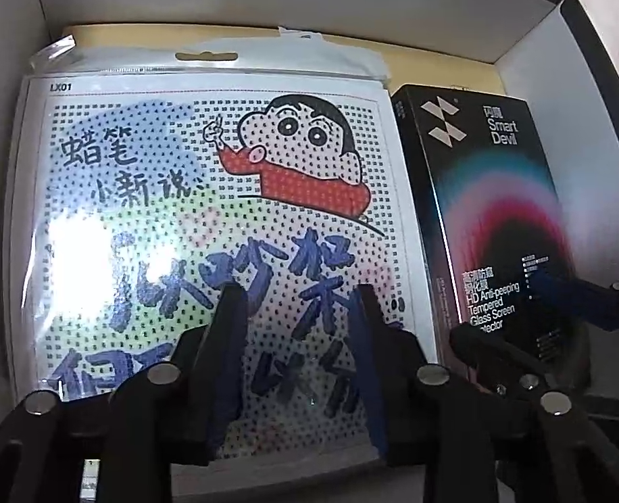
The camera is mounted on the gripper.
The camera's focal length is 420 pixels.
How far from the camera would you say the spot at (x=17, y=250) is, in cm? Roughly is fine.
12 cm

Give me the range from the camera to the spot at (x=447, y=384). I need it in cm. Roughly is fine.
8 cm

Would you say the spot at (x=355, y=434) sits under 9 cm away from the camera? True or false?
false

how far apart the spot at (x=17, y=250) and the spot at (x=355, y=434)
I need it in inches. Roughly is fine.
6 in

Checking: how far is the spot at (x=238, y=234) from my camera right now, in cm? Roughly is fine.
15 cm

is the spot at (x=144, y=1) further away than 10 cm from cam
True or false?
true

